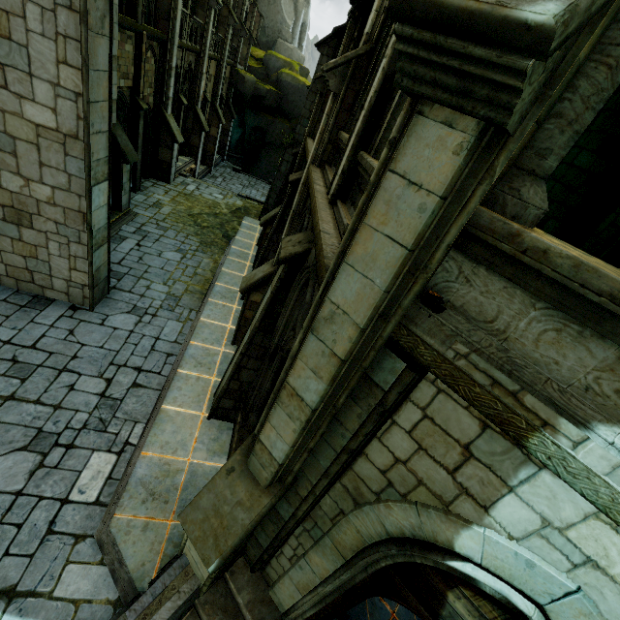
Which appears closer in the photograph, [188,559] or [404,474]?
[404,474]

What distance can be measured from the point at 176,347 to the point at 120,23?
11713 mm

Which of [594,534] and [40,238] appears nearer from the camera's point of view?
[594,534]

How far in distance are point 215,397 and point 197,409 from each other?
0.49m

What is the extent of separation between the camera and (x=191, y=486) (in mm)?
6051

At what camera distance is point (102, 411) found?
6.85 metres

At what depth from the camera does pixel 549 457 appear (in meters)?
1.99

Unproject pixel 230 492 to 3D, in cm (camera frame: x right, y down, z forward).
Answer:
(-98, 224, 381)

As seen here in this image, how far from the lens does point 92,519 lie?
5375 mm

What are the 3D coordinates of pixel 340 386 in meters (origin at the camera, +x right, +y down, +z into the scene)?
(0.27, 0.67, 2.72)

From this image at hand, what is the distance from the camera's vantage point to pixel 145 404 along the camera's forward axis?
732 centimetres

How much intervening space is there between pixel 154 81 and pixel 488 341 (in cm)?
1941

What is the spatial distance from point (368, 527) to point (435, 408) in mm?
1664

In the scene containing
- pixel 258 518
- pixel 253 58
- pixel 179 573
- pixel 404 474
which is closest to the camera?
pixel 404 474

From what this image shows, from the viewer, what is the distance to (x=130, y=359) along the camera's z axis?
319 inches

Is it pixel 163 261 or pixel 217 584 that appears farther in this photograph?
pixel 163 261

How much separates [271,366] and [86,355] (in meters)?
5.17

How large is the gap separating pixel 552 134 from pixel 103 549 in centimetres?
773

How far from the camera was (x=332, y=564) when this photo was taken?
3.67 metres

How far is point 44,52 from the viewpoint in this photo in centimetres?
573

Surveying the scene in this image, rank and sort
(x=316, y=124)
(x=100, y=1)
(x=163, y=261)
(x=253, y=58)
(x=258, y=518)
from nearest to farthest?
(x=258, y=518)
(x=100, y=1)
(x=316, y=124)
(x=163, y=261)
(x=253, y=58)

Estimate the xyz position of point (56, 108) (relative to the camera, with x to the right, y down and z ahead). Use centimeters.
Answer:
(-509, -404, 622)

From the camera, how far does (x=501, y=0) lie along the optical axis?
1189 millimetres
